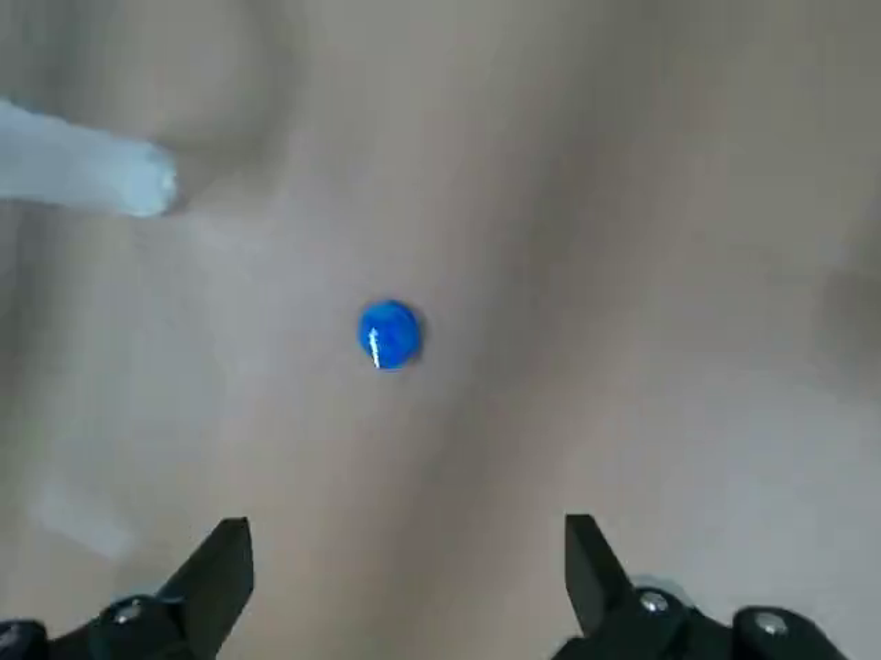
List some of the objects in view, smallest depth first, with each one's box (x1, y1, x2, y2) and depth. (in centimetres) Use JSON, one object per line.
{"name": "white plastic tube", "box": [0, 99, 178, 217], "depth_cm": 46.3}
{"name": "blue ball", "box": [358, 300, 421, 370], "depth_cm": 51.7}

